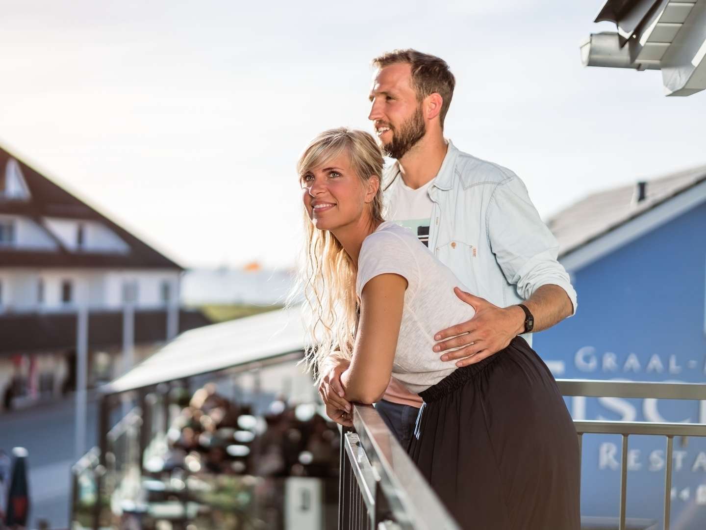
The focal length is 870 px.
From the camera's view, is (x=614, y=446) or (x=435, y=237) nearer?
(x=435, y=237)

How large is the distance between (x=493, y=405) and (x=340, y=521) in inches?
24.7

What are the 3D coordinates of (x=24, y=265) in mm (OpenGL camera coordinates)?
(-9869, -7, -26094)

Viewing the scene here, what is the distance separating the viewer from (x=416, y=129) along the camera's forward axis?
2293 millimetres

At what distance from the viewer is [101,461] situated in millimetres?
9148

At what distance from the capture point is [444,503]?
1693 mm

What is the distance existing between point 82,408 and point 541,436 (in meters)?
18.2

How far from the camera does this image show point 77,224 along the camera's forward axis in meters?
28.1

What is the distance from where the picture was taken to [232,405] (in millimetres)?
11344

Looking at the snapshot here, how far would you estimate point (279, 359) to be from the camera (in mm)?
11109

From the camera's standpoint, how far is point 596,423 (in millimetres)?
2320

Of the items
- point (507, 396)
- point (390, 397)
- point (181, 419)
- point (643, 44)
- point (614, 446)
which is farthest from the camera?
point (181, 419)

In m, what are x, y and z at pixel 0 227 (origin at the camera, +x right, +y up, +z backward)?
(-10.54, 1.12, -26.00)

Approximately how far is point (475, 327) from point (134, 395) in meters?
10.5

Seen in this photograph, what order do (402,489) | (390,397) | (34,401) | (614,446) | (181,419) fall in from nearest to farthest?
(402,489)
(390,397)
(614,446)
(181,419)
(34,401)

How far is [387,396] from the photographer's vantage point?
201cm

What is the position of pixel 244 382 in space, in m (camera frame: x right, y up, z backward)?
(-3.21, -3.47, -25.80)

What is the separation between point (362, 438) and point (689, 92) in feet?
5.68

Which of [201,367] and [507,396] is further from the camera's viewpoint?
[201,367]

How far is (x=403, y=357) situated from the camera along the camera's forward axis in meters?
1.75

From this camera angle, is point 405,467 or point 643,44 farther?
point 643,44

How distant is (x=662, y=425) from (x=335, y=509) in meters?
6.30

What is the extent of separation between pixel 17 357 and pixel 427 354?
25.3 m
